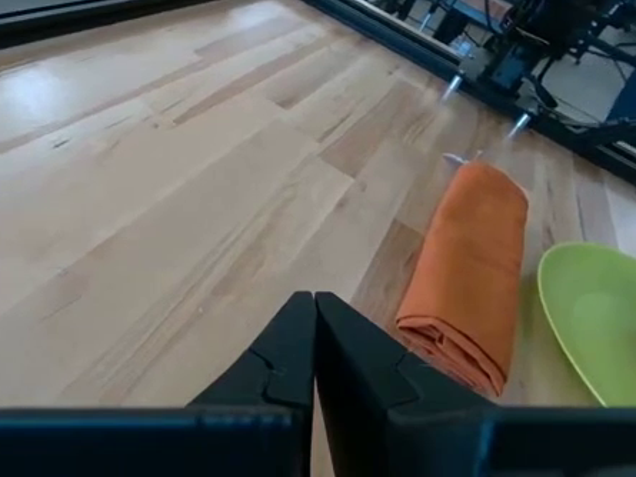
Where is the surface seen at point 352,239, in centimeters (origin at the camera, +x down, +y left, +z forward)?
(0.0, -2.4, 34.3)

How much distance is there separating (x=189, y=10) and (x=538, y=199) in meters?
0.446

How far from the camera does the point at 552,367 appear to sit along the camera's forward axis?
33.0 centimetres

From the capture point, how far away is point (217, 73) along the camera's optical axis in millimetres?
438

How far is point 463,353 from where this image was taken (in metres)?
0.272

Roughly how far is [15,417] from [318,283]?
0.875 ft

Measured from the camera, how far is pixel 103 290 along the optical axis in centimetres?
23.0

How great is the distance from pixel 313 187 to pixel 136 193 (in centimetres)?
13.9

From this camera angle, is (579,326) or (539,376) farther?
(579,326)

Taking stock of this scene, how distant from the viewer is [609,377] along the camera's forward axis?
13.50 inches

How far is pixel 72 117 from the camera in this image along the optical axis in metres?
0.311

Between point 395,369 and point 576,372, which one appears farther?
point 576,372

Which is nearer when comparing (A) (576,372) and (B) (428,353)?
(B) (428,353)

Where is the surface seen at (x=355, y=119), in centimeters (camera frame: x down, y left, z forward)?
(-12.4, -3.8, 48.7)

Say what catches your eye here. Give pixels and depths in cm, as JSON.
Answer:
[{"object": "cloth", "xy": [470, 276], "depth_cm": 32.7}]

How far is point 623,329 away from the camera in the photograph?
0.398 m

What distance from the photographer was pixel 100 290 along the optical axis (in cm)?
22.9

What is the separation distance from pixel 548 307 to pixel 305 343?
0.321 meters
